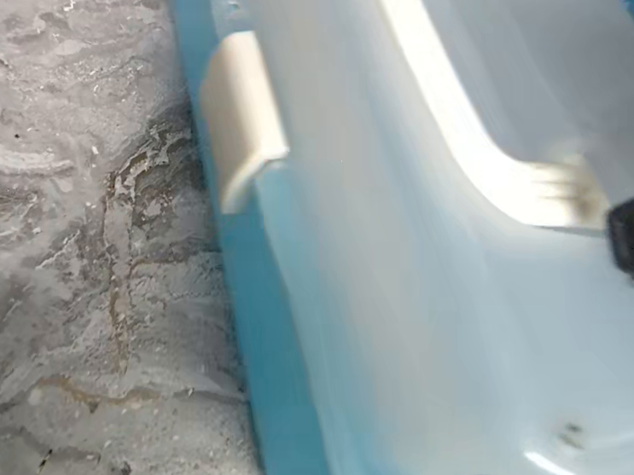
* **depth reading for the spot at pixel x=561, y=392:** 15.0 centimeters
* **depth to the spot at pixel x=223, y=436:** 23.5 centimeters
* **estimated depth of the spot at pixel x=531, y=319:** 15.2 centimeters
